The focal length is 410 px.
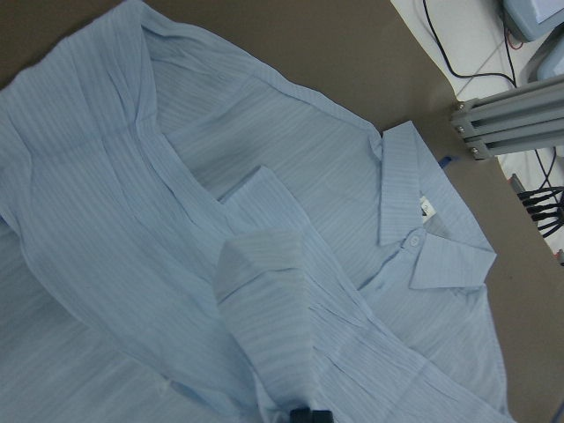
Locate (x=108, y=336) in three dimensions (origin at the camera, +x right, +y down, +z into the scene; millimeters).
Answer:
(-136, 96, 320)

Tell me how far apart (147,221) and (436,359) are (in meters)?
0.350

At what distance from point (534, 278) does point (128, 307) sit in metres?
0.501

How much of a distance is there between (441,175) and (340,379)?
0.816 feet

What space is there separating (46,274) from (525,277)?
1.778ft

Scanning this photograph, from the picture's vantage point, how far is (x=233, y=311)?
0.204 m

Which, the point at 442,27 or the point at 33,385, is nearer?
the point at 33,385

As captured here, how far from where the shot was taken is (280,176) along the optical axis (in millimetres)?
385

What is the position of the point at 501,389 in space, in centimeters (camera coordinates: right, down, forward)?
(27.3, 21.9, 50.8)

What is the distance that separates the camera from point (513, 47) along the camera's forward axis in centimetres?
67.8

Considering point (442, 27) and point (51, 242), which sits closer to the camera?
point (51, 242)

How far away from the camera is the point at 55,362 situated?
0.306 metres

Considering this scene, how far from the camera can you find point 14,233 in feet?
0.967

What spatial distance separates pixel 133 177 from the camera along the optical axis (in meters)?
0.330

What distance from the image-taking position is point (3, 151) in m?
0.294

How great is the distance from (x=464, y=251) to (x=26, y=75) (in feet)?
1.514

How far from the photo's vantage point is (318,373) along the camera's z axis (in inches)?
15.66

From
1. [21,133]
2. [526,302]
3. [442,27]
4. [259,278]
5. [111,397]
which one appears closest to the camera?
[259,278]

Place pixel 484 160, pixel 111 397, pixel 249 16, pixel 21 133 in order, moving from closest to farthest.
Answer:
pixel 21 133 → pixel 111 397 → pixel 249 16 → pixel 484 160

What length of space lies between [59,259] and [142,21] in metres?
0.201

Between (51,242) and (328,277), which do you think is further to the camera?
(328,277)

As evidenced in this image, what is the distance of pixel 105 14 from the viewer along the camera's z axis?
32.4 centimetres

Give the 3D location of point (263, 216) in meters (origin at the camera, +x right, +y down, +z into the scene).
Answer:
(-0.018, 0.002, 0.376)
